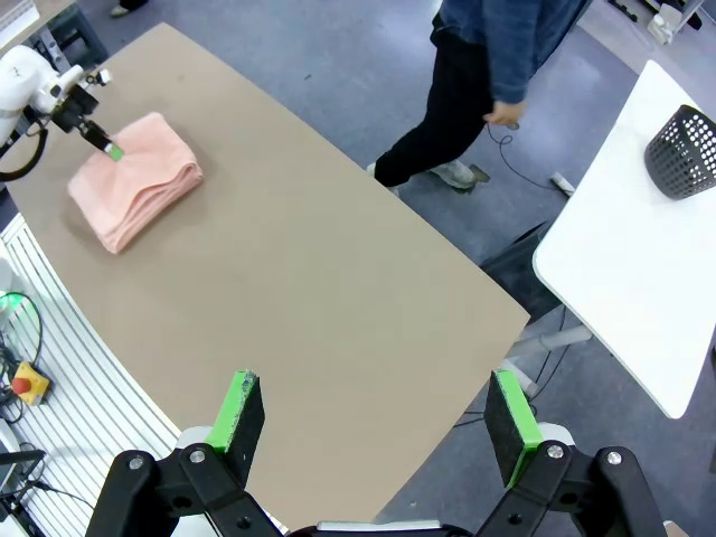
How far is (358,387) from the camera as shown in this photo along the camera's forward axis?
0.69 m

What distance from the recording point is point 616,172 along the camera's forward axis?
906 millimetres

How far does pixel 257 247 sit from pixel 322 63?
163.6cm

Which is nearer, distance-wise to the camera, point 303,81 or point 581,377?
point 581,377

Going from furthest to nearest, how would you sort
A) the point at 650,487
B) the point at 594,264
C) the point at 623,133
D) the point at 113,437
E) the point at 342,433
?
1. the point at 650,487
2. the point at 623,133
3. the point at 594,264
4. the point at 113,437
5. the point at 342,433

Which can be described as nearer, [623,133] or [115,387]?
[115,387]

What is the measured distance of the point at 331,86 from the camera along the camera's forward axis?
6.287ft

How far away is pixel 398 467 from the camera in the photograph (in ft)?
2.14

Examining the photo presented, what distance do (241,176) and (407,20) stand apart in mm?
2008

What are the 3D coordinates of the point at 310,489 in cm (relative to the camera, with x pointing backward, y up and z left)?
(-62.5, -36.5, 8.4)

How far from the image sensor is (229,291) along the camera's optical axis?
2.312 ft

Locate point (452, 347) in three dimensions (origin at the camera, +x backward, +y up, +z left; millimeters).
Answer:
(-723, -131, -171)

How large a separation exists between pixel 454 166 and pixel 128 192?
5.053 ft

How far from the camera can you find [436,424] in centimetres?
68.1

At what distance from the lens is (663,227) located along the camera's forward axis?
34.63 inches

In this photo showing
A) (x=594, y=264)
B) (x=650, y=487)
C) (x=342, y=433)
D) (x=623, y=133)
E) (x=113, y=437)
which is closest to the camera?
(x=342, y=433)

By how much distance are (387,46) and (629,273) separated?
1.85m

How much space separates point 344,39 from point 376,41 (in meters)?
0.18

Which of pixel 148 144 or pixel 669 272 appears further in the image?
pixel 669 272

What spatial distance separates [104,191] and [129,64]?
430mm

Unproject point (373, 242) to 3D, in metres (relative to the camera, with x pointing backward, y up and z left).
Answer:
(-0.761, 0.063, -0.026)

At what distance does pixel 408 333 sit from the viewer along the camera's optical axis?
72.1 centimetres

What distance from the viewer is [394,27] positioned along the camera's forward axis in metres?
2.10
